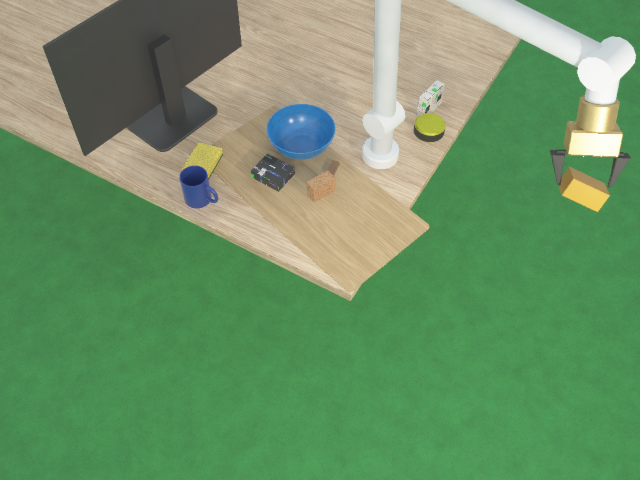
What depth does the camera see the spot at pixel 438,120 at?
2.04 m.

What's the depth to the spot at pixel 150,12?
1.80 m.

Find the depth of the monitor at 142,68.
1.89 m.

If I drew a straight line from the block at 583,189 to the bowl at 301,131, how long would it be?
0.82 m.

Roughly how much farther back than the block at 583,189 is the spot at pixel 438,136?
0.50 m.

